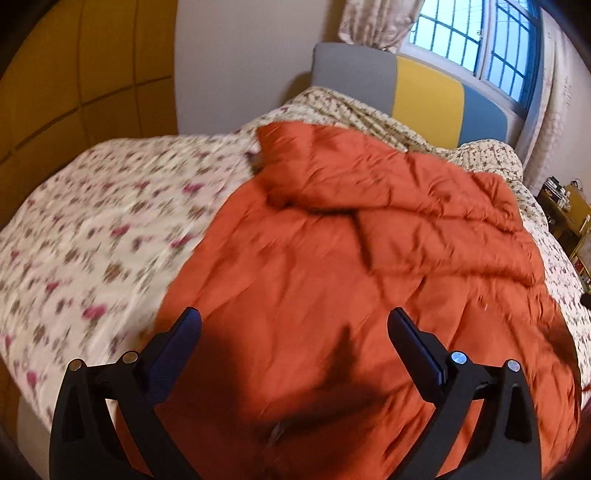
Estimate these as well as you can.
Please report the distance between the lens and the surface at x=192, y=417. No need to be exact. Spell it out. -> nine centimetres
Depth estimate for the surface at x=120, y=221, please. No need to be exact. Spell it out. -> twenty-three centimetres
Calculate the distance from the orange puffer jacket seen at x=332, y=259 to the surface at x=192, y=417. No need to be exact. Spell it out. -> fifteen centimetres
The surface at x=231, y=80 vs the orange puffer jacket seen at x=332, y=259: is the first one nearer the camera? (yes/no) -> no
Order the surface at x=396, y=265 and the surface at x=362, y=63 by distance to the camera: which is closest? -> the surface at x=396, y=265
From where this photo was taken, how far away is the surface at x=408, y=286? No need to be exact. Spell it out. -> seventeen centimetres
From the camera, how far is the surface at x=478, y=196? No need to be exact. Spell it out. -> twenty-four centimetres
